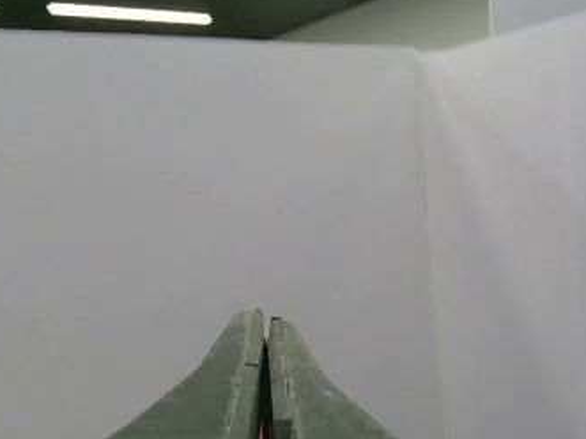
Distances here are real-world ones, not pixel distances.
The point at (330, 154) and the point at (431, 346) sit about three hundred thirty-eight millimetres from each other.
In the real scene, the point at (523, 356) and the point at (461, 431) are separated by one hundred seventy-eight millimetres, point to point.
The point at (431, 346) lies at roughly one thousand sixty-three millimetres from the camera.
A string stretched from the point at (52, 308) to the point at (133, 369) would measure one hundred twenty-one millimetres.
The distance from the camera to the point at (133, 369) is eight hundred twelve millimetres.
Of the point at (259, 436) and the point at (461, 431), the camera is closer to the point at (259, 436).
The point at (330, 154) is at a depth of nine hundred seventy-one millimetres.
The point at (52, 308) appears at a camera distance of seven hundred sixty-five millimetres.
